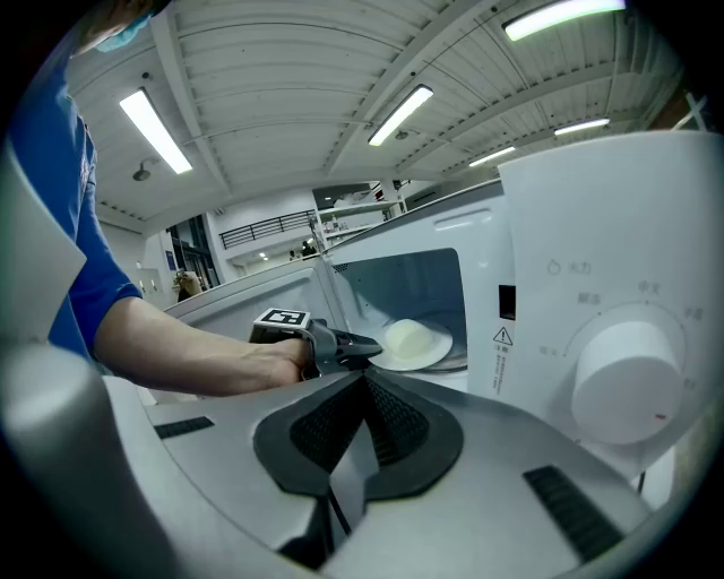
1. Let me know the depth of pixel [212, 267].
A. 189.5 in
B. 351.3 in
A. 189.5 in
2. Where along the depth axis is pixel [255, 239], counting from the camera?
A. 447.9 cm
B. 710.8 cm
A. 447.9 cm
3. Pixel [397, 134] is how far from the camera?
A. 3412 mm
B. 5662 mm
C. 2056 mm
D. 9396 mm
C. 2056 mm
